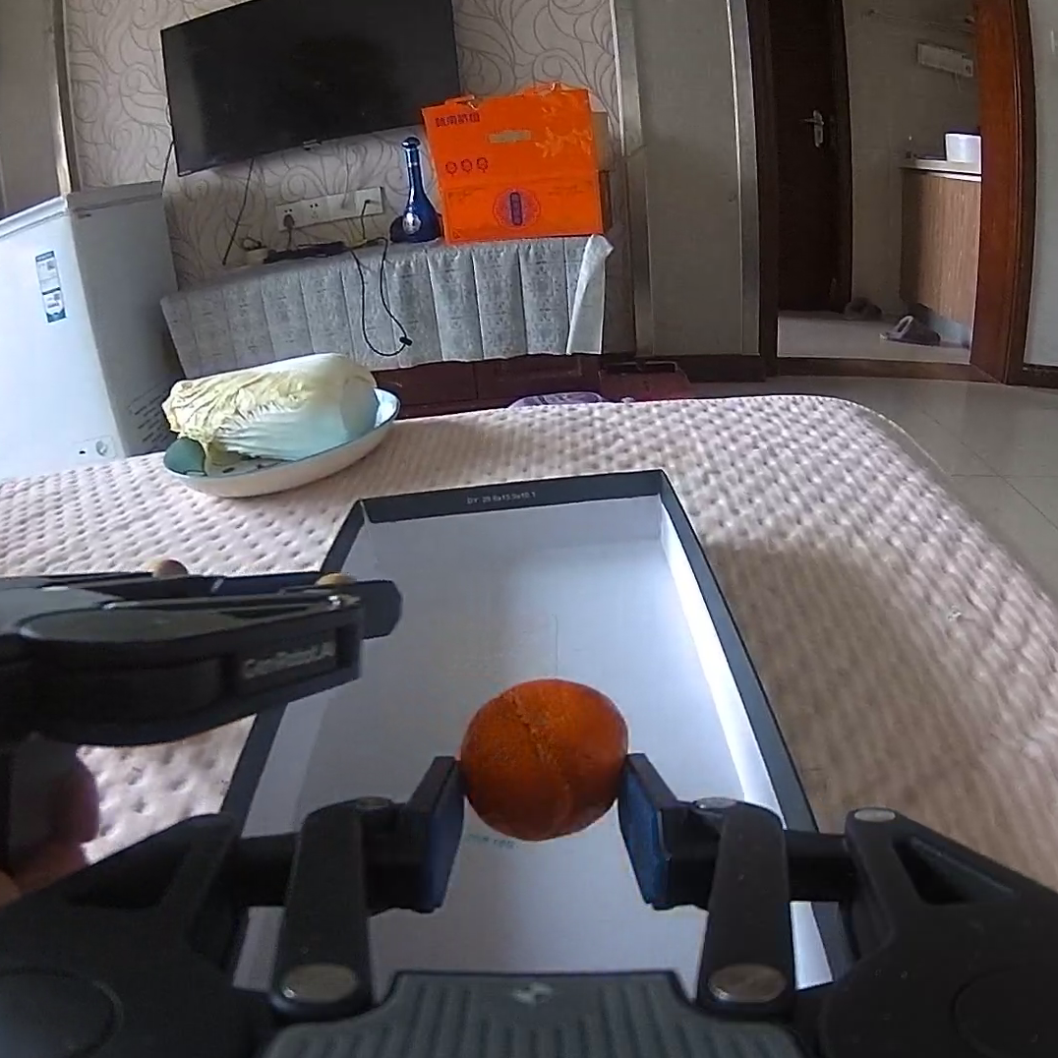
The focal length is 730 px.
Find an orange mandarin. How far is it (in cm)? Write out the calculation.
Position in the image: (544, 759)
Endpoints: (518, 838), (564, 681)
Size in the image = sqrt((564 - 518)^2 + (838 - 681)^2) = 164 px
Physical size: about 3.2 cm
Depth = focal length * physical size / size in the image = 730 * 3.2 / 164 = 14.2 cm
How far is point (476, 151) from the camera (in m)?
1.520
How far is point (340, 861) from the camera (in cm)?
7.8
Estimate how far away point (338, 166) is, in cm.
189.0
